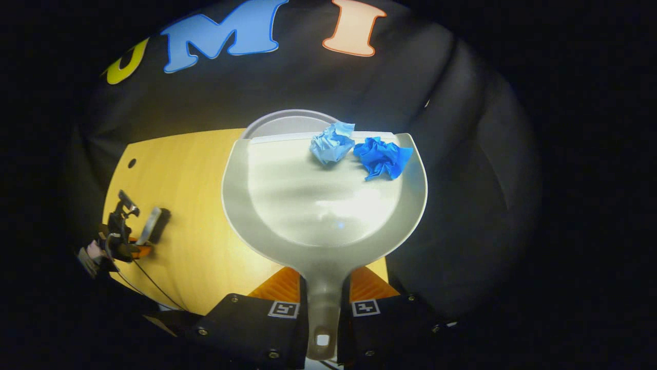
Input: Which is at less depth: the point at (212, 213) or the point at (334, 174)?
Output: Of the point at (212, 213) and the point at (334, 174), the one in front from the camera's view is the point at (334, 174).
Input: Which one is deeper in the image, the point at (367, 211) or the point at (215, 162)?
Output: As for the point at (215, 162) and the point at (367, 211), the farther away is the point at (215, 162).
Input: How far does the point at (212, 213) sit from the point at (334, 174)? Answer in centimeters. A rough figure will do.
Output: The direct distance between the point at (334, 174) and the point at (212, 213) works out to 41 cm.
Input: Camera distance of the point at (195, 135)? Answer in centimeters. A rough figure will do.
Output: Looking through the camera, the point at (195, 135) is about 46 cm away.
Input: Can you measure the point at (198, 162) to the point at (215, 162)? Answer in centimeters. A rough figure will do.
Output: From the point at (198, 162) to the point at (215, 162) it is 7 cm.
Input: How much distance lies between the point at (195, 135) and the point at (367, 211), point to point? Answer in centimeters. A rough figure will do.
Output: Taking depth into account, the point at (195, 135) and the point at (367, 211) are 71 cm apart.
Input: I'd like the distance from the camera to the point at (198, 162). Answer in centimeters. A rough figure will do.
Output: From where the picture was taken, the point at (198, 162) is about 42 cm away.
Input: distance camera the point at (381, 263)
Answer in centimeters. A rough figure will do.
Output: Measured from the camera, the point at (381, 263) is 42 cm away.
